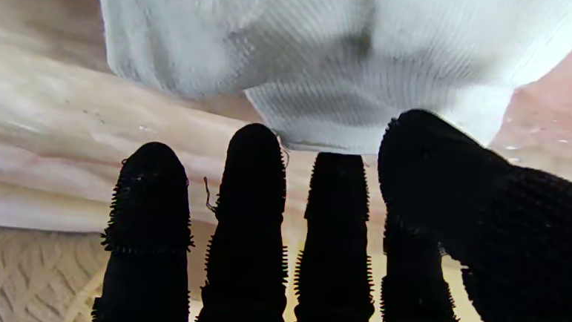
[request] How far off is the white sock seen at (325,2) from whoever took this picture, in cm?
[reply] 6.8
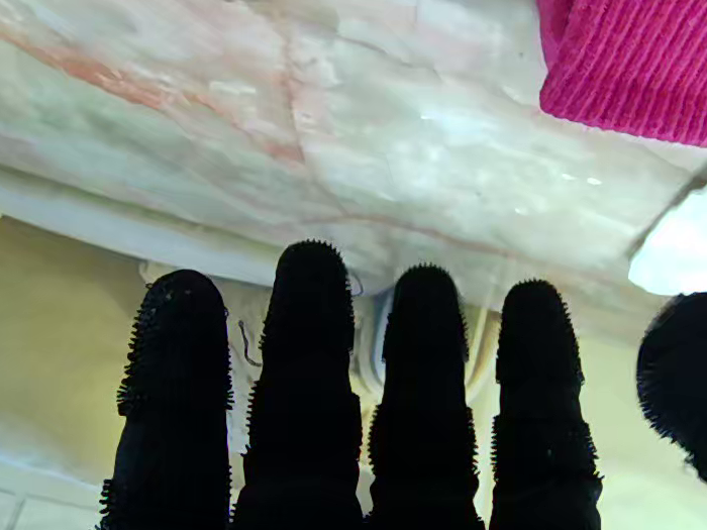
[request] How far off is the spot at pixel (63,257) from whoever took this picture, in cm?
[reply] 53.4
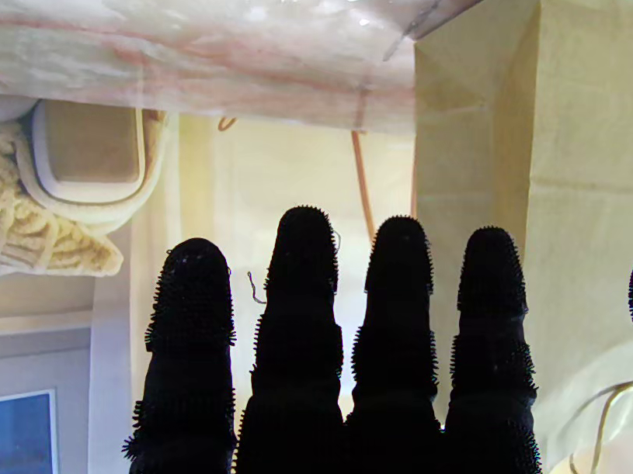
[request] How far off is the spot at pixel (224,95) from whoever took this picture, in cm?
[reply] 43.3
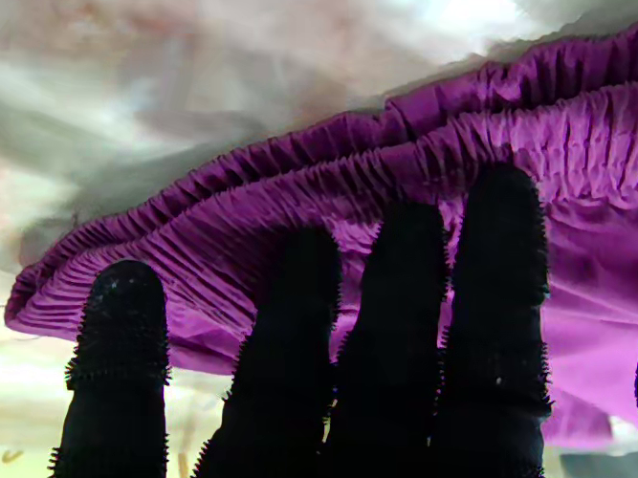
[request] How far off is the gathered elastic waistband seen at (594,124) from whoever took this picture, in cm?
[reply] 9.9
